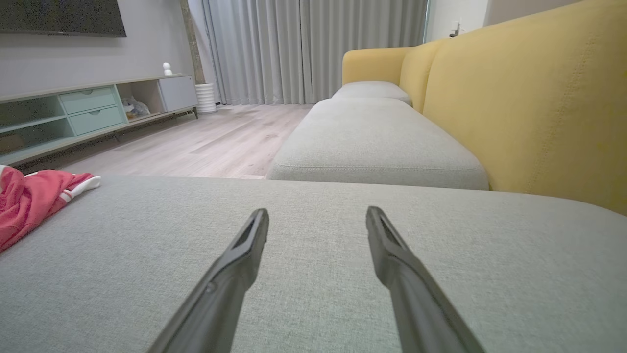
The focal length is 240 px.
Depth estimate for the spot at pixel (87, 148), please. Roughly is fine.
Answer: Along the camera's viewing axis, the spot at pixel (87, 148) is 204 centimeters out.
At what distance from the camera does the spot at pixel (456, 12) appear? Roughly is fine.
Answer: The spot at pixel (456, 12) has a depth from the camera of 182 centimeters.
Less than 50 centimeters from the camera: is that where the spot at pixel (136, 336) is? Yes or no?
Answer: yes
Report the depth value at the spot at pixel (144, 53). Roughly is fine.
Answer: The spot at pixel (144, 53) appears at a camera distance of 251 centimeters.
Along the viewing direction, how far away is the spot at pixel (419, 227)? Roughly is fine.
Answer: The estimated depth of the spot at pixel (419, 227) from the camera is 30 centimeters.
